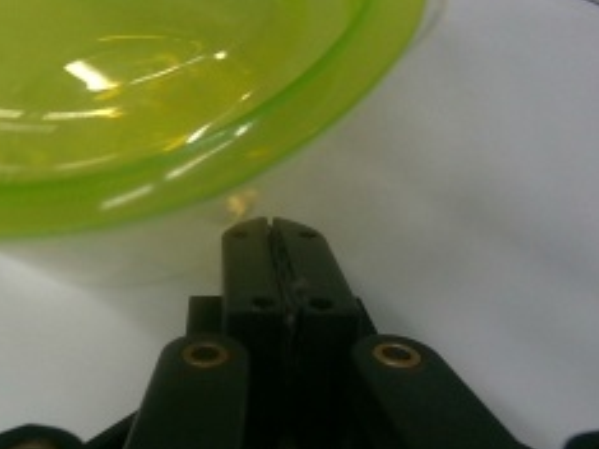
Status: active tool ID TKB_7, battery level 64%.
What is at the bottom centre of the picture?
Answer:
It is a black gripper with two jaws held close together.
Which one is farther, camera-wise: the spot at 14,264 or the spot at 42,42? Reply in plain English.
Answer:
The spot at 42,42 is farther.
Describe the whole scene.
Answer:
A translucent yellow-green item with a rounded, glossy edge fills the upper left, with bright reflections on it. A black two-jawed gripper with brass-coloured rings at its joints reaches up from the bottom. The surface behind them is plain and whitish-grey.
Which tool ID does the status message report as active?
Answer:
TKB_7
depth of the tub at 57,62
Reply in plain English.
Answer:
The camera is 13.4 centimetres from the tub at 57,62.
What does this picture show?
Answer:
A black gripper points toward a shiny, see-through yellow-green object with a curved rim on a pale surface.
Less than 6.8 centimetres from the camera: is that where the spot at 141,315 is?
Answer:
No
